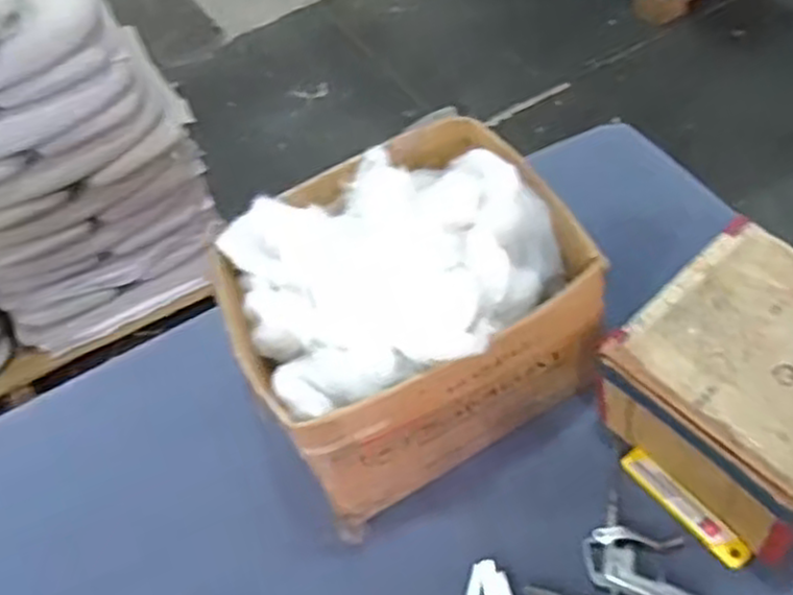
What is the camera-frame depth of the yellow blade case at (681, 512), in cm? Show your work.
Edges: (627, 452), (747, 564)
Actual size parallel to the image plane ≈ 15.2 cm
Size in the image = √((747 - 627)² + (564 - 452)²) = 164 px
Focal length ≈ 770 px
Depth = focal length · actual size / size in the image = 770 · 15.2 / 164 = 71.4 cm
